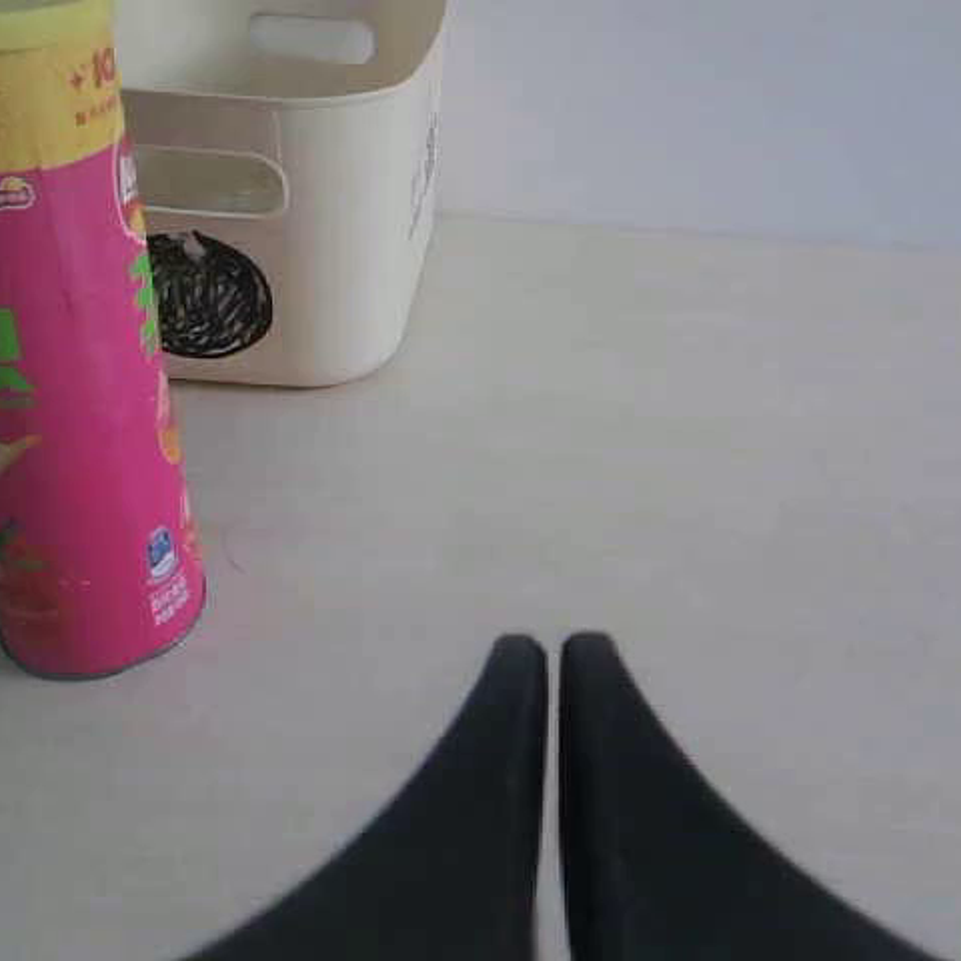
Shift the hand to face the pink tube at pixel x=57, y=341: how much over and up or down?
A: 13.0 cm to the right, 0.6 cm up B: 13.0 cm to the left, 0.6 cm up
B
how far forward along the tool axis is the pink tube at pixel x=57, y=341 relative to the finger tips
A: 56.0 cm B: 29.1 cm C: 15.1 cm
C
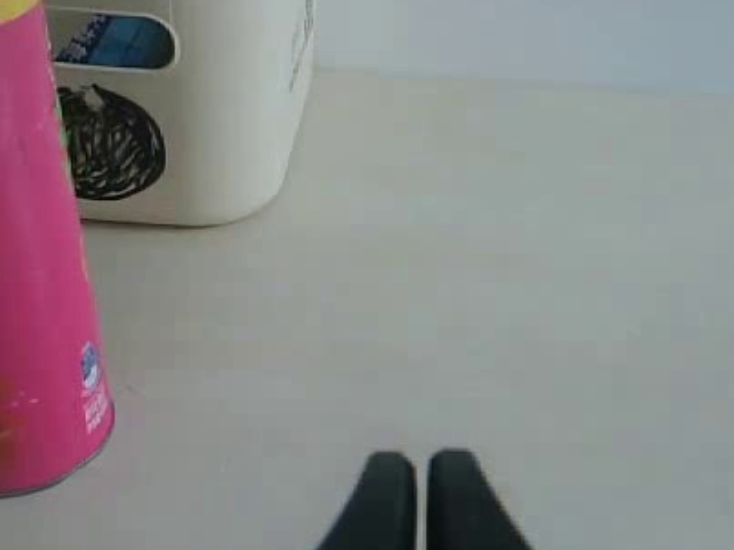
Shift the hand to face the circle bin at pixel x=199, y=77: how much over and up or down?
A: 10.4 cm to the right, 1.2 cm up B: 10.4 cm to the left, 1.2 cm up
B
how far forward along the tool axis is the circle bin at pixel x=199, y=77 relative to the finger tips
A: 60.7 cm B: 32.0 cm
B
